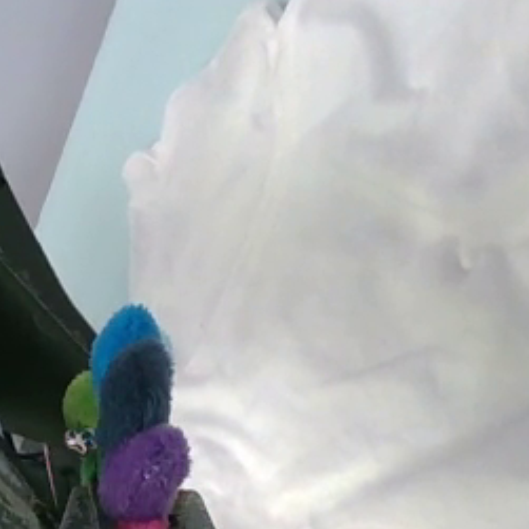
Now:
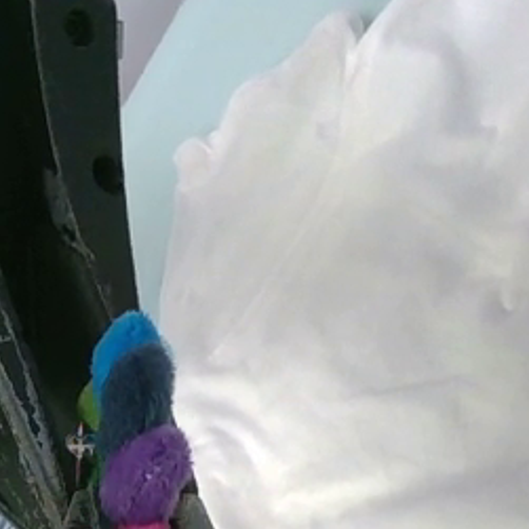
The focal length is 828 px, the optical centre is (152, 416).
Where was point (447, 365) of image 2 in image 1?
[416, 335]
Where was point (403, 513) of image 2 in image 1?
[397, 494]
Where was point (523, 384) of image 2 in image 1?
[494, 342]
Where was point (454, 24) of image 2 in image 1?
out of view
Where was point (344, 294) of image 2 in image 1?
[305, 281]
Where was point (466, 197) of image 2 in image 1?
[407, 162]
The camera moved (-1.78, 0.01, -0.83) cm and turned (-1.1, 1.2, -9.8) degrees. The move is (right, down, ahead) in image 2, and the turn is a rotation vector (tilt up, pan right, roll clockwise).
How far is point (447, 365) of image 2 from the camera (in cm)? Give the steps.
Same point in image 1: (416, 335)
Lens distortion: small
Corrected for the turn = (416, 335) rotated by (1.1, -1.2, 9.8) degrees = (409, 364)
Parallax in x = 409 − 447 = -38 px
Pixels from centre = 409 − 152 = 257 px
Depth = (focal length × move right − pixels from centre × move ahead) / parallax = (828 × (-1.78) − 257 × (-0.83)) / (-38) = (-1473.84 − (-213.31)) / (-38) = -1260.53 / (-38) = 33.2 cm
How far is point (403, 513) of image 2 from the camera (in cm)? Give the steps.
Same point in image 1: (397, 494)
Lens distortion: small
Corrected for the turn = (397, 494) rotated by (1.1, -1.2, 9.8) degrees = (363, 516)
Parallax in x = 363 − 403 = -40 px
Pixels from centre = 363 − 152 = 211 px
Depth = (focal length × move right − pixels from centre × move ahead) / parallax = (828 × (-1.78) − 211 × (-0.83)) / (-40) = (-1473.84 − (-175.13)) / (-40) = -1298.71 / (-40) = 32.5 cm
